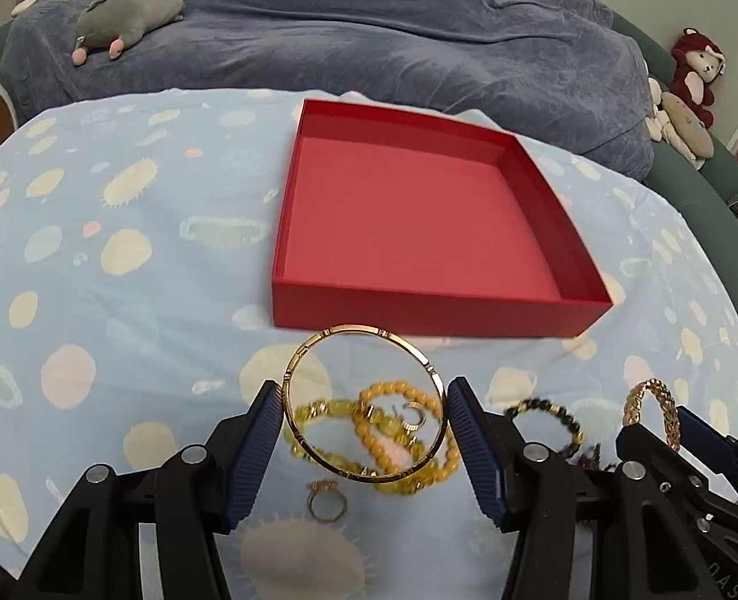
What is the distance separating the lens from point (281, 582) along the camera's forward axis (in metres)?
0.132

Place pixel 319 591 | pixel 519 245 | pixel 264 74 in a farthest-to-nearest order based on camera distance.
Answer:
pixel 264 74, pixel 519 245, pixel 319 591

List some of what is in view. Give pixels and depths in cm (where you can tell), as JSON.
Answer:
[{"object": "smooth gold bangle", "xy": [363, 405]}, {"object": "small gold ring", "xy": [328, 502]}, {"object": "red box", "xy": [437, 310], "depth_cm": 20.6}, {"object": "yellow bead bracelets", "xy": [391, 436]}]

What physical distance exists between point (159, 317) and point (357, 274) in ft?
0.466

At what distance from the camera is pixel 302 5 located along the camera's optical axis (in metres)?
0.867

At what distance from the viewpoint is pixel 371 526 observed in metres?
0.159

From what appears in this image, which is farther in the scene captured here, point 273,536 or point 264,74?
point 264,74

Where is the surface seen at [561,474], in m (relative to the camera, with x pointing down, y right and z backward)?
(0.041, 0.045, -0.066)

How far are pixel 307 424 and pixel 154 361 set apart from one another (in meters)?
0.102

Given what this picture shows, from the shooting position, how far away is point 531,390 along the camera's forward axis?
0.730 ft

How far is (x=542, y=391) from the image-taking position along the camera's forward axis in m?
0.224

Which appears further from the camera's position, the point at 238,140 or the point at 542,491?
the point at 238,140

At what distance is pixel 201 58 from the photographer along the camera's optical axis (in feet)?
2.176

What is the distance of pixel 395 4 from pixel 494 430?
1.309 metres

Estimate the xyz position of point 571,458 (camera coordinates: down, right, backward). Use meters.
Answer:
(0.109, 0.140, -0.197)

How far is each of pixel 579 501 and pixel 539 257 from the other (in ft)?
0.927

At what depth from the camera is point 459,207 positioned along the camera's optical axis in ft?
1.063

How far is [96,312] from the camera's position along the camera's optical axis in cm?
19.2
